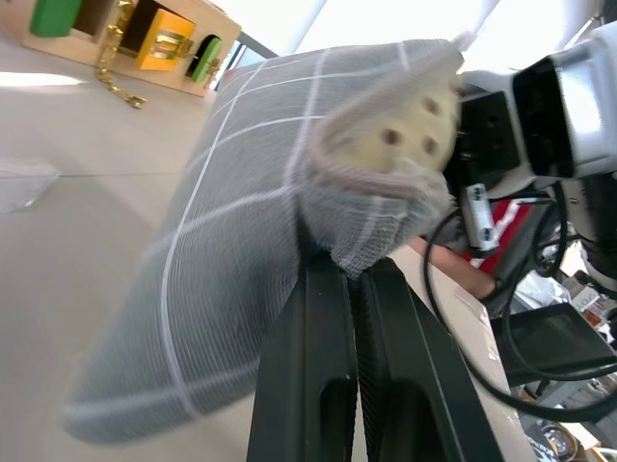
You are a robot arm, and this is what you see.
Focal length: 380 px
* **point (548, 64) to the grey plaid pouch at pixel (231, 251) depth separation:** 7 centimetres
* **measured depth of point (290, 228):** 9 centimetres
* **farther from lens, point (175, 87) or point (414, 44):** point (175, 87)
